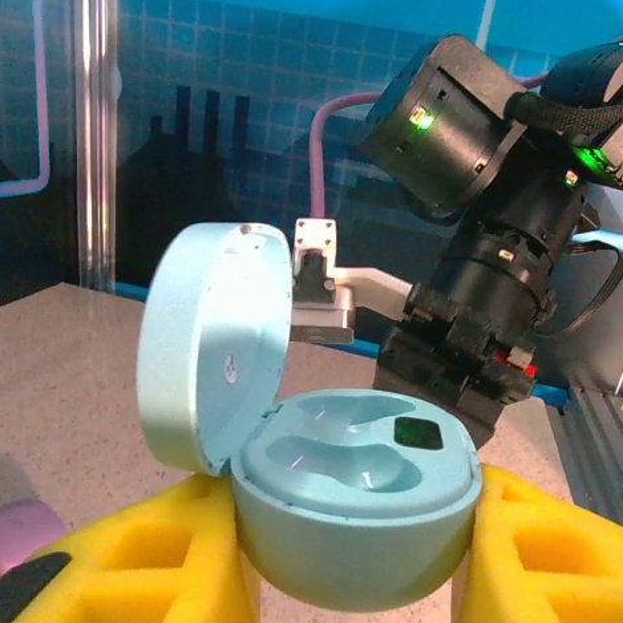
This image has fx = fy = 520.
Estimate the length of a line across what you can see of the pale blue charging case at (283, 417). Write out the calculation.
Real size ≈ 5.8 cm
Edge pixels: (153, 279), (441, 584)
Size in pixels = sqrt((441 - 153)^2 + (584 - 279)^2) = 419 px
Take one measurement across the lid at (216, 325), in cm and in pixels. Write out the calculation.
Real size ≈ 3.6 cm
Edge pixels: (190, 469), (235, 225)
Size in pixels = sqrt((235 - 190)^2 + (469 - 225)^2) = 248 px
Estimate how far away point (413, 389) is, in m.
0.231
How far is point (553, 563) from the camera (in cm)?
6.9
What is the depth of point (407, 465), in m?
0.077
